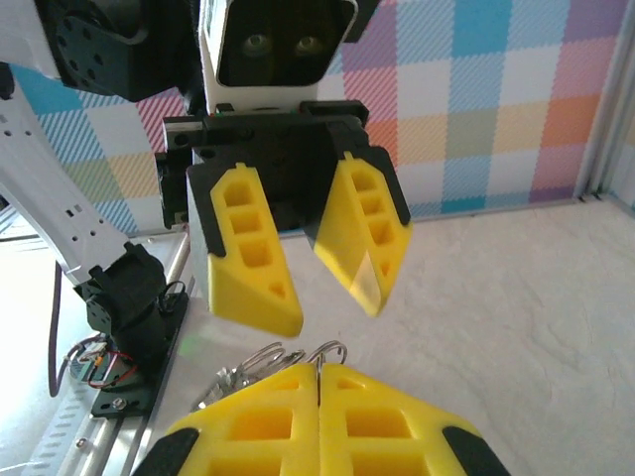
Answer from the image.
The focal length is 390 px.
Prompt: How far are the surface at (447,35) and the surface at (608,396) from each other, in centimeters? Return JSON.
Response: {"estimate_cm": 53.0}

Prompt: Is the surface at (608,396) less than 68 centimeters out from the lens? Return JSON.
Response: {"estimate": true}

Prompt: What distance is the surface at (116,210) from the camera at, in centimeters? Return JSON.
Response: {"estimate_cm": 75.2}

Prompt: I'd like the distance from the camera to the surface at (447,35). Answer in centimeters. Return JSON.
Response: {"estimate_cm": 60.4}

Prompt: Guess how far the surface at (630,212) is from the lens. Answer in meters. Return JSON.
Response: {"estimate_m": 0.650}

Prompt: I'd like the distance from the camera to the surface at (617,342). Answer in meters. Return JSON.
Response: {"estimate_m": 0.439}

